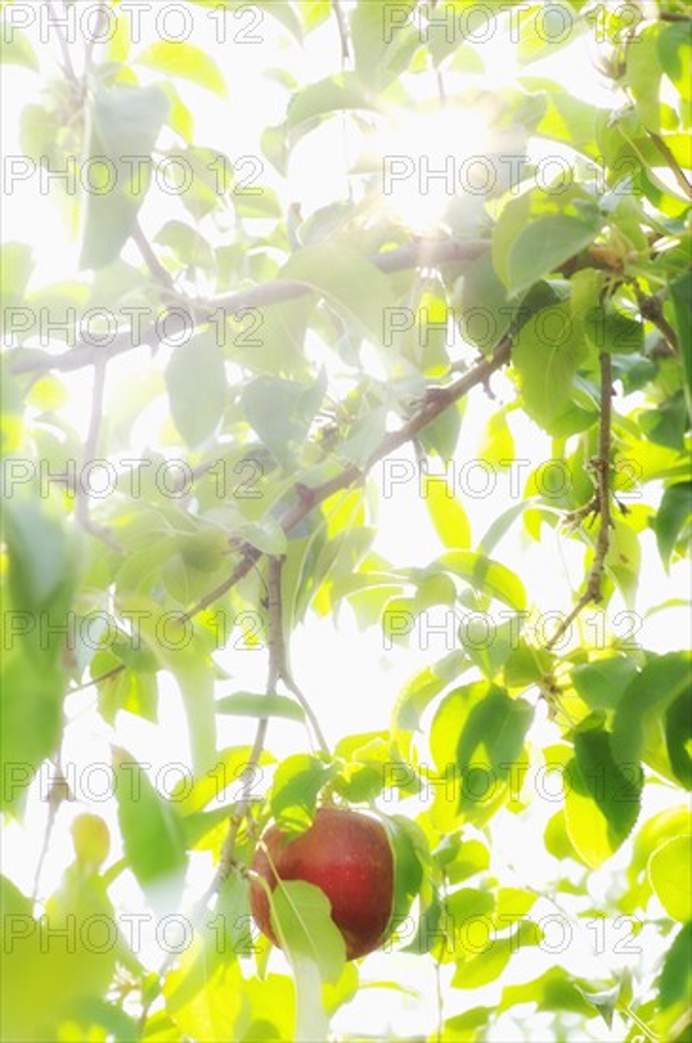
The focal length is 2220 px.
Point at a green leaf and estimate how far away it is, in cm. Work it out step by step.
Position in the image: (150, 833)
Endpoints: (122, 750), (173, 905)
Apparent size = √((173 − 122)² + (905 − 750)²) = 163 px
Real size ≈ 6.8 cm
Depth = focal length × real size ÷ apparent size = 2220 × 6.8 ÷ 163 = 92.6 cm
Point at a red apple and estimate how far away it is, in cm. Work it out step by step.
Position in the image: (332, 871)
Endpoints: (260, 841), (391, 901)
Apparent size = √((391 − 260)² + (901 − 841)²) = 144 px
Real size ≈ 8.3 cm
Depth = focal length × real size ÷ apparent size = 2220 × 8.3 ÷ 144 = 128.0 cm
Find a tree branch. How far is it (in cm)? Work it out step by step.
Position in the image: (253, 300)
Endpoints: (10, 368), (488, 243)
Apparent size = √((488 − 10)² + (368 − 243)²) = 494 px
Real size ≈ 25.6 cm
Depth = focal length × real size ÷ apparent size = 2220 × 25.6 ÷ 494 = 115.0 cm
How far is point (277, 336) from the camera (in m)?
1.275
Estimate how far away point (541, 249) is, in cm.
106.9
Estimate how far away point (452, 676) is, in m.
1.213
